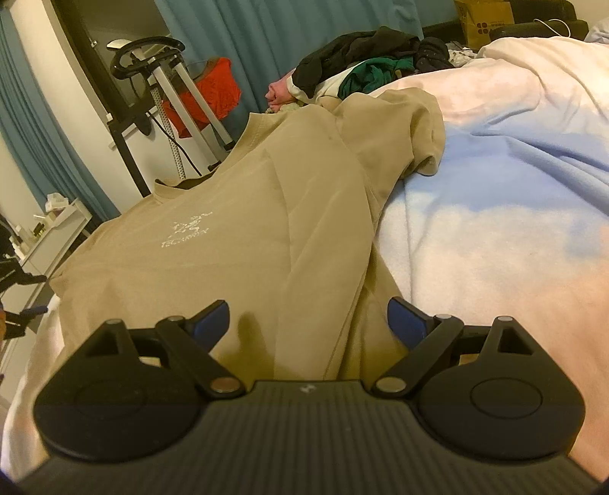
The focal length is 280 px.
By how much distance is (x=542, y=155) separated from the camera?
15.9 cm

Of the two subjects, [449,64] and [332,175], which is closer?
[332,175]

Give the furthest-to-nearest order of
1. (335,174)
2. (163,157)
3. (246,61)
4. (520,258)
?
(163,157), (246,61), (335,174), (520,258)

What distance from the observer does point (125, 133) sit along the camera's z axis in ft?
4.122

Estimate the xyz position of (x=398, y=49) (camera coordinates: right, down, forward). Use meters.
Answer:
(0.315, -0.662, 0.802)

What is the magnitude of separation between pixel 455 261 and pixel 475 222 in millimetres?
33

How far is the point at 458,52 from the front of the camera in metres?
0.821

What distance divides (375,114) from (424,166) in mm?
68

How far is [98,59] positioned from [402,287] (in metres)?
1.923

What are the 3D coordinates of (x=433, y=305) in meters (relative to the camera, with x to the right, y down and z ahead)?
(0.064, 0.035, 0.133)

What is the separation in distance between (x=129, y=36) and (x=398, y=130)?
1730 mm

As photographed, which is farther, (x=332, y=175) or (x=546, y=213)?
(x=332, y=175)

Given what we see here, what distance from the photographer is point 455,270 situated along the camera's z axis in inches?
5.55

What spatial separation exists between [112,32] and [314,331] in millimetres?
1883

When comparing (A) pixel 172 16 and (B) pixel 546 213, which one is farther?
(A) pixel 172 16

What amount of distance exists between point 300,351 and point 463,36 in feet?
5.342

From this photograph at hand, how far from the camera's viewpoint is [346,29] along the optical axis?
1.057 metres

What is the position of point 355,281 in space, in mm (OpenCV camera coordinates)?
(25, 24, 147)

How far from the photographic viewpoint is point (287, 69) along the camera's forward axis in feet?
3.800

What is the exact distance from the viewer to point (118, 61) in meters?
0.541

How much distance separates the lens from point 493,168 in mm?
179

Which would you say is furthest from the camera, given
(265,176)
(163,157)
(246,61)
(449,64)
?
(163,157)

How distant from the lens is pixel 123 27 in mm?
1001
